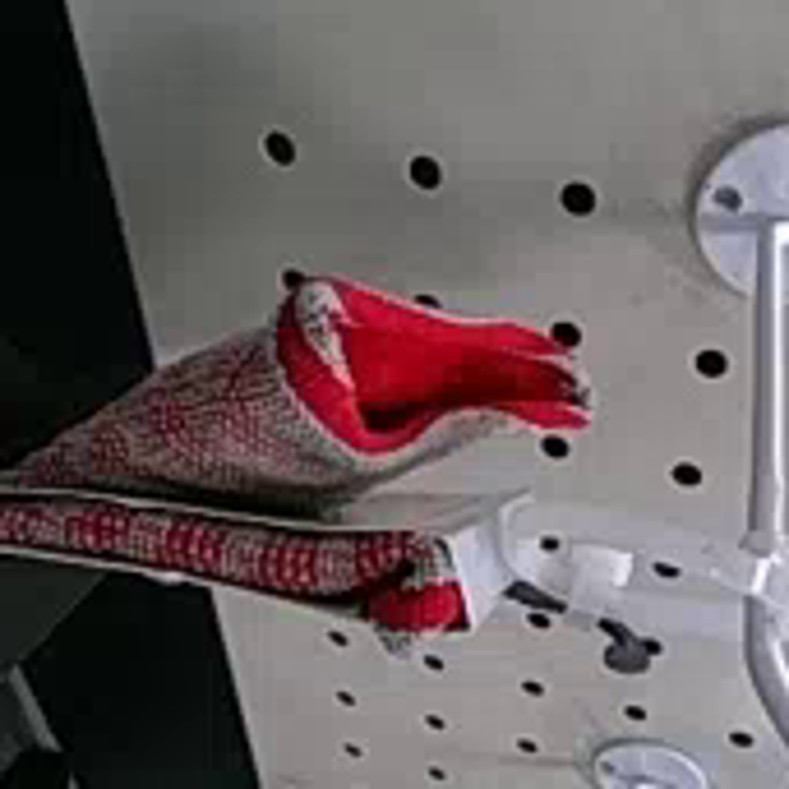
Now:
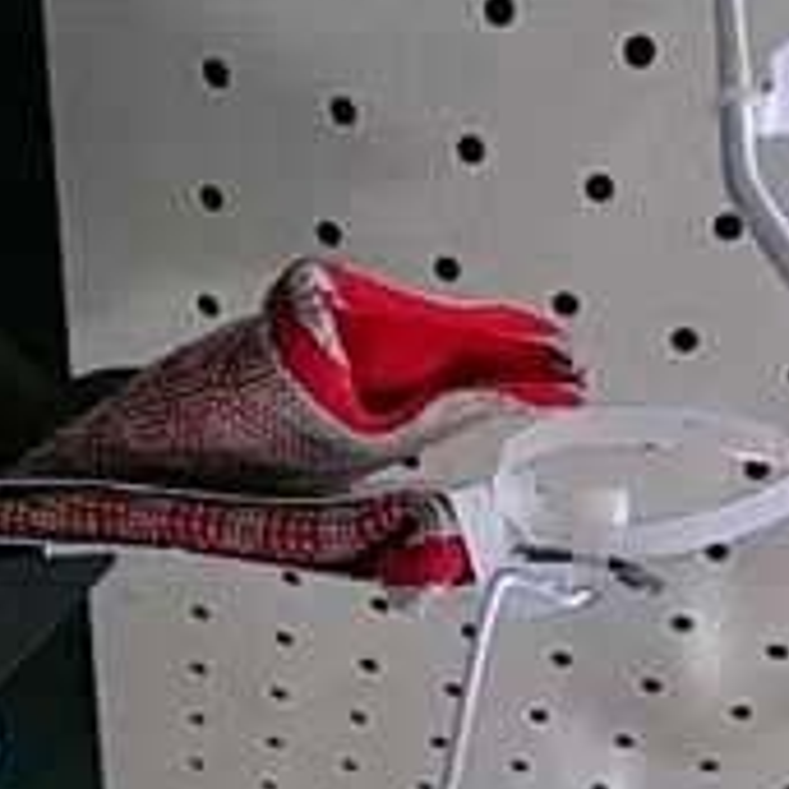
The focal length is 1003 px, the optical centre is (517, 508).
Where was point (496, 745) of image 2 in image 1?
out of view
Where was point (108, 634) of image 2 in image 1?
out of view
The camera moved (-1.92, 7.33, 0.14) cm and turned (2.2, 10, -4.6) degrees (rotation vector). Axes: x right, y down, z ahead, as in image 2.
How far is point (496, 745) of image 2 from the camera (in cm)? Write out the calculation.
In image 1: out of view, so can't triangulate
Depth: about 34.7 cm
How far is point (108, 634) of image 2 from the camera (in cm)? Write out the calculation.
In image 1: out of view, so can't triangulate
Depth: about 35.1 cm
